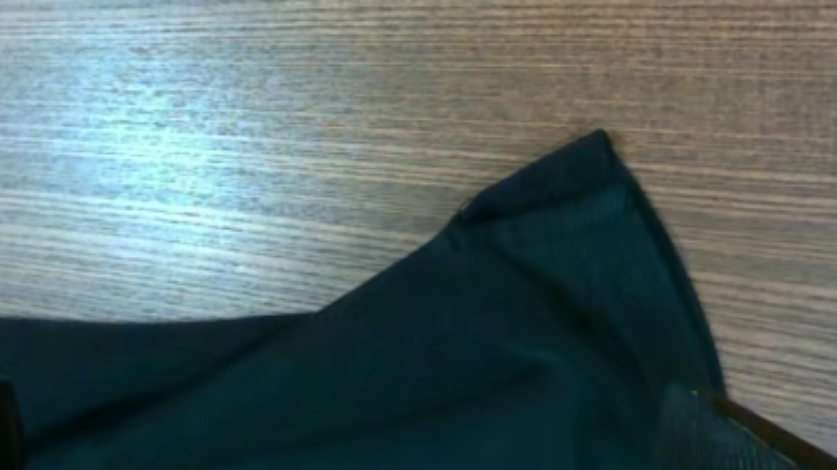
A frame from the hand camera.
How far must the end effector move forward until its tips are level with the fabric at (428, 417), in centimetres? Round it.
7 centimetres

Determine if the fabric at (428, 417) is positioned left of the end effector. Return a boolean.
false

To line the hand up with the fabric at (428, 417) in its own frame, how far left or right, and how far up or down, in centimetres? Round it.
2 centimetres right, 7 centimetres down

